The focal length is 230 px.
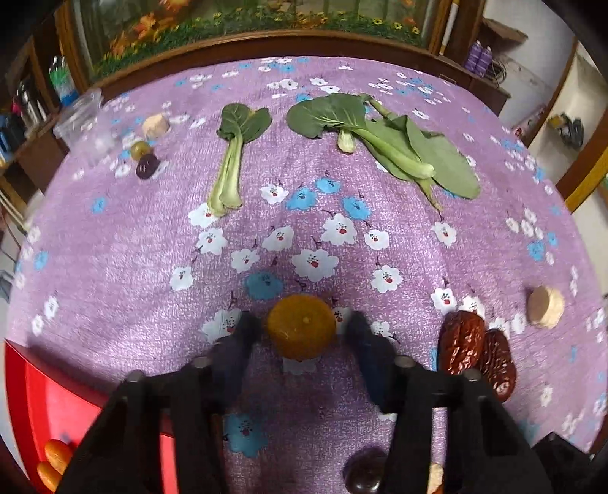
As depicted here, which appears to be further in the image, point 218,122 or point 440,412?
point 218,122

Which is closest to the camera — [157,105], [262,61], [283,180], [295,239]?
[295,239]

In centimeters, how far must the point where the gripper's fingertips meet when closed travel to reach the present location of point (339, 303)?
2.3

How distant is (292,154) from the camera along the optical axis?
189 mm

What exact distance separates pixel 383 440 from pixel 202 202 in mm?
198

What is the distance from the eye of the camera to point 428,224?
0.527 feet

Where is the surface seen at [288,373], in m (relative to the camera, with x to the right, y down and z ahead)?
(-0.008, 0.062, 0.113)

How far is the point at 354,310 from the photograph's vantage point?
0.129m

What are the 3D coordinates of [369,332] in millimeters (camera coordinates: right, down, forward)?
(30, 34, 98)

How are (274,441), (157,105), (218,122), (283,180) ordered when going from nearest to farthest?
(274,441) → (283,180) → (218,122) → (157,105)

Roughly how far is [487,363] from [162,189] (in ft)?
0.889

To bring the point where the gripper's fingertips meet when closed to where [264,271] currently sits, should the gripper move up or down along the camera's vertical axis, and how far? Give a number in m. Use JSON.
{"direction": "up", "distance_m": 0.025}

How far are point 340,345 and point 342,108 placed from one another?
0.224 m

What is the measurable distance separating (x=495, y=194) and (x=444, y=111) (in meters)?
0.194

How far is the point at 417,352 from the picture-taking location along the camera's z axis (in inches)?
4.64

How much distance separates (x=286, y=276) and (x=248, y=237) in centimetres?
3.7

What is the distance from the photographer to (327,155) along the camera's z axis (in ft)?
0.621

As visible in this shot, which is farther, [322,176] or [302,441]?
[322,176]

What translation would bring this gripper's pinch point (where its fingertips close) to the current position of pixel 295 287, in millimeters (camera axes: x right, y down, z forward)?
(-4, -17, 4)

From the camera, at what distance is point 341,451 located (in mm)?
92

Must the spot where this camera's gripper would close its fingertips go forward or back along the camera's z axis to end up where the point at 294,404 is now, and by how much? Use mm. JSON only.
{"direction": "back", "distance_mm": 26}

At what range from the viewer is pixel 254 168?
18.0cm

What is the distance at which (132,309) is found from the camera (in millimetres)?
122

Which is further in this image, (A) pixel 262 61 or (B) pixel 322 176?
(A) pixel 262 61

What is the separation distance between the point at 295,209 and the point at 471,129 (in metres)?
0.344

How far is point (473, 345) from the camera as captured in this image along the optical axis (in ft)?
0.328

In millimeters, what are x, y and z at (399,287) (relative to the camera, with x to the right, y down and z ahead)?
(60, 20, 136)
